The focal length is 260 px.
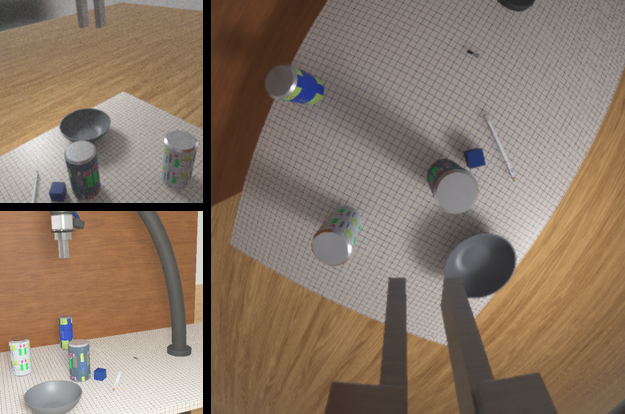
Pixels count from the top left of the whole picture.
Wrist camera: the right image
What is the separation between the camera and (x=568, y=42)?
399 millimetres

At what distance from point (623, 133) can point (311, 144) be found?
1511 millimetres

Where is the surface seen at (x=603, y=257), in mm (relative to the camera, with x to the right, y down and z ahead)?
(1168, 309, 1305)

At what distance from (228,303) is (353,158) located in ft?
5.118

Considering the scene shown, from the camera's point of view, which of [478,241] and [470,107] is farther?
[478,241]

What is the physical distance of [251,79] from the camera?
487 mm

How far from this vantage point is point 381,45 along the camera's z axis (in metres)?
0.395

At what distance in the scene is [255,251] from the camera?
50.4cm

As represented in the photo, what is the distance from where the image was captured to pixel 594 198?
46.41 inches

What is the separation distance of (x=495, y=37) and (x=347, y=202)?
428 mm

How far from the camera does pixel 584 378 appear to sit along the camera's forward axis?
1775 millimetres

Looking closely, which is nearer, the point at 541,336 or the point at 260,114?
the point at 260,114

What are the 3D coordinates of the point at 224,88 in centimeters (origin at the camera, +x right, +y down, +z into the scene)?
(-41.5, -26.1, 40.3)

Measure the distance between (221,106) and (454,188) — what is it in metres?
0.534

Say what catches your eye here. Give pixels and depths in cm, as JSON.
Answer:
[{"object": "pencil", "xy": [499, 145], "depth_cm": 45.4}, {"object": "block", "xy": [475, 158], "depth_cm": 43.8}, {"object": "bowl", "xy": [482, 264], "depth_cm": 53.4}, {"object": "can", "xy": [452, 186], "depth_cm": 35.7}]

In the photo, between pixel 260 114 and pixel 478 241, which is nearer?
pixel 478 241

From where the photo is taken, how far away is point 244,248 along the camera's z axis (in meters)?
0.501

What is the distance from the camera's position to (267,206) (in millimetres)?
474
